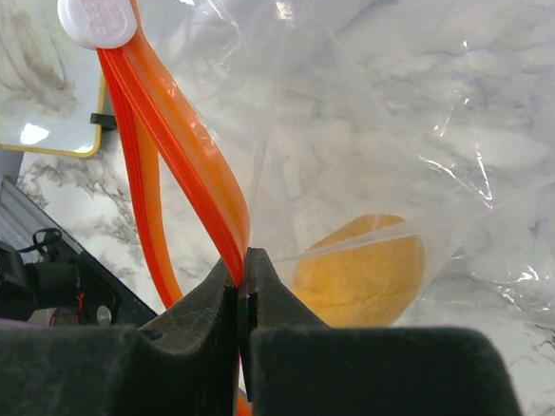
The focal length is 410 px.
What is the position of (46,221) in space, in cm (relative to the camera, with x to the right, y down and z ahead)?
(-35.8, 2.1, 62.2)

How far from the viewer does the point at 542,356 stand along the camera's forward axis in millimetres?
269

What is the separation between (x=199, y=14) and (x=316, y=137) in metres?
0.189

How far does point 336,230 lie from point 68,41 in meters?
0.410

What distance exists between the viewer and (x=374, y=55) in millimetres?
339

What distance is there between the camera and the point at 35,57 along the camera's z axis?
1.614ft

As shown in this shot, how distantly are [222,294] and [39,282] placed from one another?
502mm

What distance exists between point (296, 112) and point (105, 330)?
1.179ft

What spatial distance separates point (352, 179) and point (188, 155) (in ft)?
0.839

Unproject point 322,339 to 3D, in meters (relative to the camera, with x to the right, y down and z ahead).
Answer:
(0.004, 0.011, 0.034)

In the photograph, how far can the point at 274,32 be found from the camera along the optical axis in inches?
15.20

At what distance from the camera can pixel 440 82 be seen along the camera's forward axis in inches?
12.20

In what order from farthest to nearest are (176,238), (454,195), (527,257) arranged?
(176,238) → (454,195) → (527,257)

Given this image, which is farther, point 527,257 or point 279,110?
point 279,110

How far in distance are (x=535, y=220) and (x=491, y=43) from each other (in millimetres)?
127

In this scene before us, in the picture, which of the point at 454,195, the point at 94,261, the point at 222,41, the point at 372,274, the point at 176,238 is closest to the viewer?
the point at 372,274

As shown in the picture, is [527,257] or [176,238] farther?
[176,238]

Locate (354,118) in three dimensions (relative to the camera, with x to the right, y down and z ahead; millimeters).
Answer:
(64, -75, 347)

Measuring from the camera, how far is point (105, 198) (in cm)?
54.1

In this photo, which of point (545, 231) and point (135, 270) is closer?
point (545, 231)

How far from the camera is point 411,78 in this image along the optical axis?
0.321m

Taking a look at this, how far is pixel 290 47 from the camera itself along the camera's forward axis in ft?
1.245

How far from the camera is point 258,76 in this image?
40.0cm
